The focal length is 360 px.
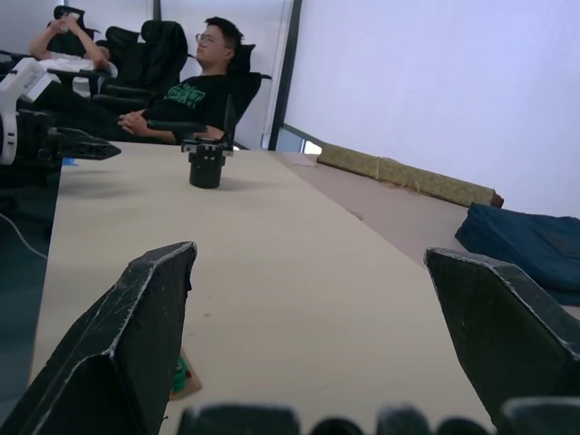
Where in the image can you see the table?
(263, 245)

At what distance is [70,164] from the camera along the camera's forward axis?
0.487m

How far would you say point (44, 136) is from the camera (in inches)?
15.55

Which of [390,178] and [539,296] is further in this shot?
[390,178]

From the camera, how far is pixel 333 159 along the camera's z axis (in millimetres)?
804

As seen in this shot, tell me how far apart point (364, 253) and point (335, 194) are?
0.684 ft

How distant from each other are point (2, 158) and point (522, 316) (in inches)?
18.41

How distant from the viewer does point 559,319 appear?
0.062m

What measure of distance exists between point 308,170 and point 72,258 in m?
0.502

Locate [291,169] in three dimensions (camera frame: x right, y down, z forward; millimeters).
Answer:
(-1, -94, 721)

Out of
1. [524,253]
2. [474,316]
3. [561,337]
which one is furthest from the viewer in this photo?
[524,253]

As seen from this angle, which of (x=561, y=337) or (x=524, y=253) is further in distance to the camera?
(x=524, y=253)

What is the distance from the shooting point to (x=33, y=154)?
0.394 m

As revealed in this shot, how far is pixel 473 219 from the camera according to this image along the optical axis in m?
0.522

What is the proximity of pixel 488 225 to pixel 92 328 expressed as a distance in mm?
533

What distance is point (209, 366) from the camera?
0.235 meters

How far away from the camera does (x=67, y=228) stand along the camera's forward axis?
351 mm

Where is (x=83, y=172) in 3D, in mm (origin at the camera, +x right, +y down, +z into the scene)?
(-279, -58, 474)
